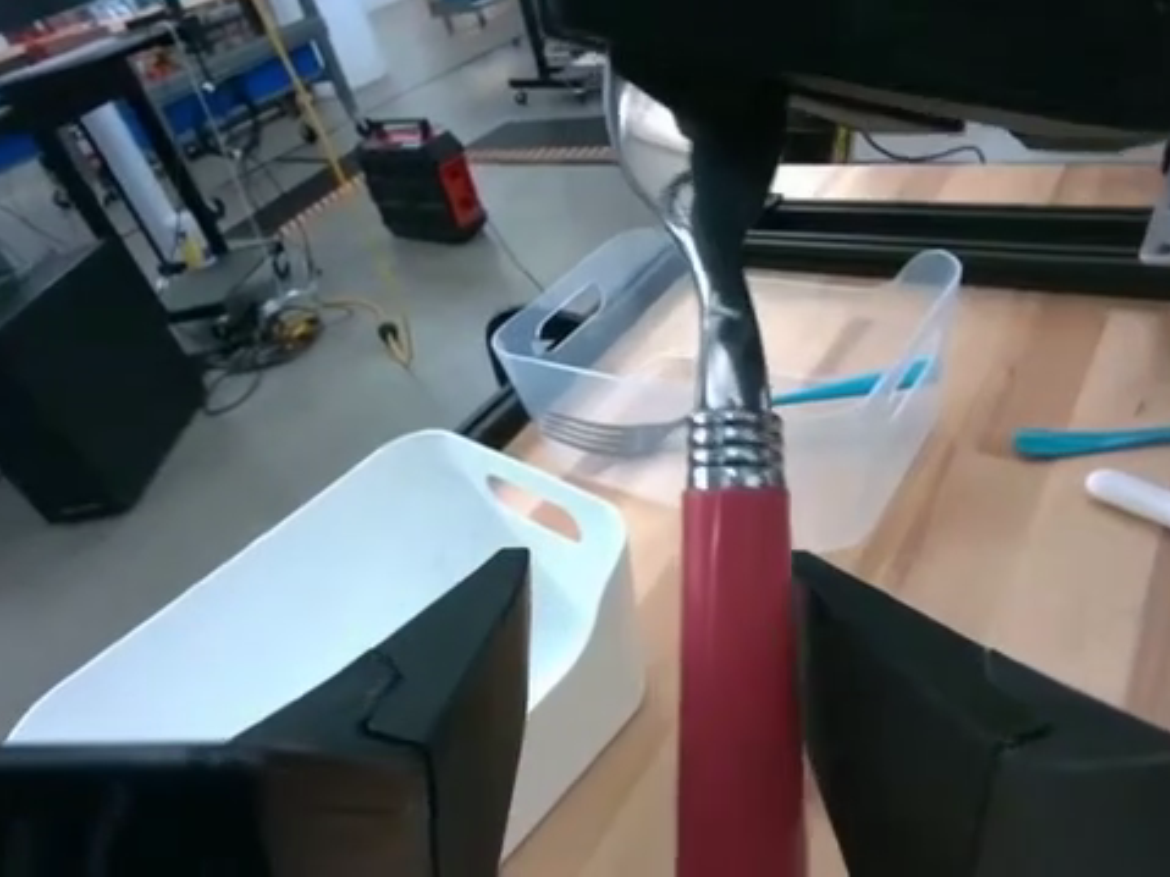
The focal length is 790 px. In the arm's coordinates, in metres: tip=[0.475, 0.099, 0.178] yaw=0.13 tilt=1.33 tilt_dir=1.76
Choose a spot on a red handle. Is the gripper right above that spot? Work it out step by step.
Red handle: pixel (738, 658)
Going straight down, the gripper lands: below the image
Error right in the image ≈ 0.009 m
Error up in the image ≈ -0.018 m (measured parallel to the ground, though from here the point appears above the landing spot)
Image right, in the arm's axes = (cos(yaw), sin(yaw)) = (cos(0.13), sin(0.13)) = (0.992, 0.130)
Image up, in the arm's axes = (-sin(yaw), cos(yaw)) = (-0.130, 0.992)
Move = error right × image right + error up × image up = 0.009 × (0.992, 0.130) + (-0.018) × (-0.130, 0.992) = (0.011, -0.017) m
Goal = tip + move = (0.475, 0.099) + (0.011, -0.017) = (0.486, 0.082) m
Distance to move = √(0.011² + (-0.017)²) = 0.02025 m
Lined up (within 0.02 m)? 0.02025 ≥ 0.02, so no
